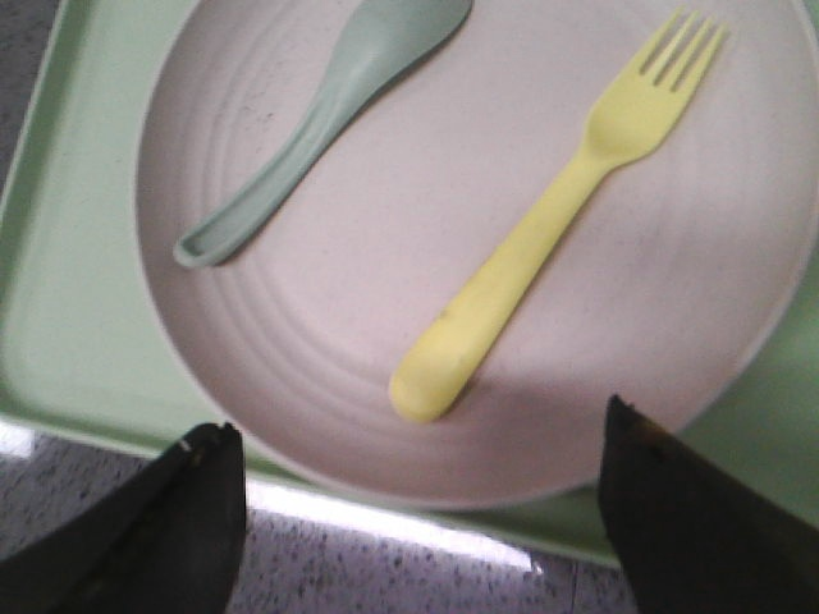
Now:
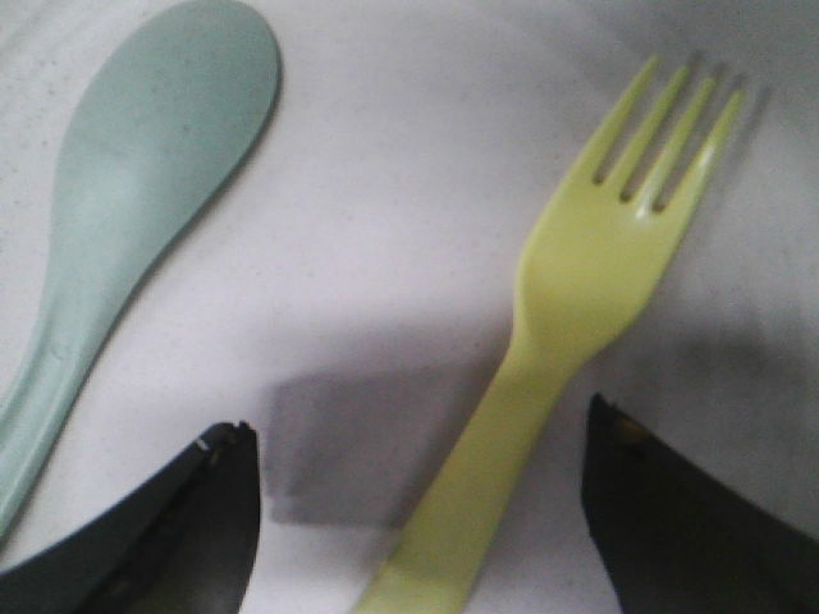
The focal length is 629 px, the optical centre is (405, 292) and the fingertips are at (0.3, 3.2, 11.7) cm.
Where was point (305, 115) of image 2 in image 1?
[481, 26]
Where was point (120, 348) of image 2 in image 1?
[344, 142]
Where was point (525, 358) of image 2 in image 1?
[581, 164]
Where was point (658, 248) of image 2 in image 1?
[671, 111]
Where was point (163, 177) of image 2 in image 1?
[403, 36]
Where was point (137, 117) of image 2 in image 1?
[398, 3]
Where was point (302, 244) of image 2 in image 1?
[462, 95]
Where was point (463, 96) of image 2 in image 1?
[572, 26]
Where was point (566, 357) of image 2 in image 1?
[607, 164]
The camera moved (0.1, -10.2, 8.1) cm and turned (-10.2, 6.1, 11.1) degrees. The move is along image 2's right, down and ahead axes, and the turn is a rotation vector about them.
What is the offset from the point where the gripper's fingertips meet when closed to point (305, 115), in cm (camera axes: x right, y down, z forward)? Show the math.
In image 1: (481, 26)
Lens distortion: small
With the camera's turn undone = (481, 26) rotated by (10.2, -6.1, -11.1) degrees = (349, -121)
Disparity in y = -121 - 115 = -236 px
Pixels from centre = -121 - 292 = -413 px
Depth = (focal length * move down - pixels from centre * move ahead) / disparity = (629 * (-10.2) - (-413) * 8.1) / (-236) = (-6415.8 - (-3345.3)) / (-236) = -3070.5 / (-236) = 13.0 cm
Right of the camera = (x - centre x) * depth / focal length = (305 - 405) * 13.0 / 629 = -2.1 cm
Down from the camera = (y - centre y) * depth / focal length = (115 - 292) * 13.0 / 629 = -3.7 cm
Offset = (right, down, depth) - fingertips = (-2.1, -3.7, 13.0) - (0.3, 3.2, 11.7) = (-2.4, -6.9, 1.3) cm
Between the fingers? no
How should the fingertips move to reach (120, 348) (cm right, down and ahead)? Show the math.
In image 1: (344, 142)
Lens distortion: small
With the camera's turn undone = (344, 142) rotated by (10.2, -6.1, -11.1) degrees = (228, 36)
Disparity in y = 36 - 348 = -312 px
Pixels from centre = 36 - 292 = -256 px
Depth = (focal length * move down - pixels from centre * move ahead) / disparity = (629 * (-10.2) - (-256) * 8.1) / (-312) = (-6415.8 - (-2073.6)) / (-312) = -4342.2 / (-312) = 13.9 cm
Right of the camera = (x - centre x) * depth / focal length = (120 - 405) * 13.9 / 629 = -6.3 cm
Down from the camera = (y - centre y) * depth / focal length = (348 - 292) * 13.9 / 629 = 1.2 cm
Offset = (right, down, depth) - fingertips = (-6.3, 1.2, 13.9) - (0.3, 3.2, 11.7) = (-6.6, -2.0, 2.2) cm
Between the fingers? no
